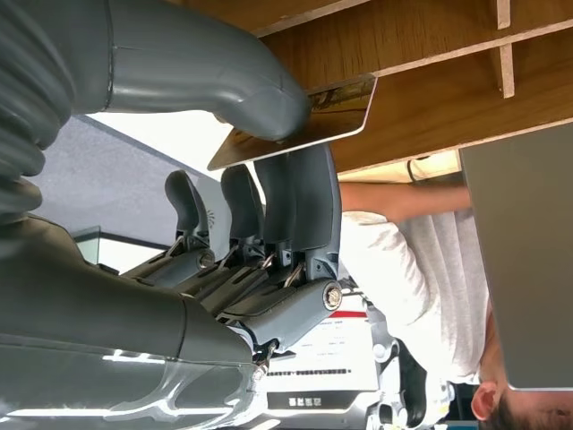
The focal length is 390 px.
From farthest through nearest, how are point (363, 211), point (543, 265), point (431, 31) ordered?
point (363, 211) > point (543, 265) > point (431, 31)

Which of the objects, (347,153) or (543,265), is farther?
(543,265)

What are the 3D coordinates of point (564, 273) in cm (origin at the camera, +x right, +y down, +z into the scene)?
(15.7, 3.3, 20.7)

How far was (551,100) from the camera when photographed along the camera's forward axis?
116mm

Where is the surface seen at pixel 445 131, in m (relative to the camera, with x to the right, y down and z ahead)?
(0.055, -0.029, 0.131)

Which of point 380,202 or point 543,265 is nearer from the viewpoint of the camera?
point 543,265

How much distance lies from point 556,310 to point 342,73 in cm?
18.2

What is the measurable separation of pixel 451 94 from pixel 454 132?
0.050 ft

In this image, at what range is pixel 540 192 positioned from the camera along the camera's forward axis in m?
0.230

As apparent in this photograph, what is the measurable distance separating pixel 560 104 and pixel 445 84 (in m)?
0.037

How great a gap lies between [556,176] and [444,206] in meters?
0.314

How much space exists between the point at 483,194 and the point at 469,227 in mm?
322

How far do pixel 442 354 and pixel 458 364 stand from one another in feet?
0.091

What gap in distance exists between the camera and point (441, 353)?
508 millimetres

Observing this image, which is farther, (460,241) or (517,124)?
(460,241)

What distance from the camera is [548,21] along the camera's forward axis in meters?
0.097

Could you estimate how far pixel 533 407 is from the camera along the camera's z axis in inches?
16.56

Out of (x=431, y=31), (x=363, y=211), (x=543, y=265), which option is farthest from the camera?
(x=363, y=211)

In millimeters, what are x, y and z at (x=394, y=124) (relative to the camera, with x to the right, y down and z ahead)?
(40, -34, 143)

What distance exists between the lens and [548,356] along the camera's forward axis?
0.645 ft

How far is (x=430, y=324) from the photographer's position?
50.2cm

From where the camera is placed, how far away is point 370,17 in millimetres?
122

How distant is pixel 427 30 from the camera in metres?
0.111
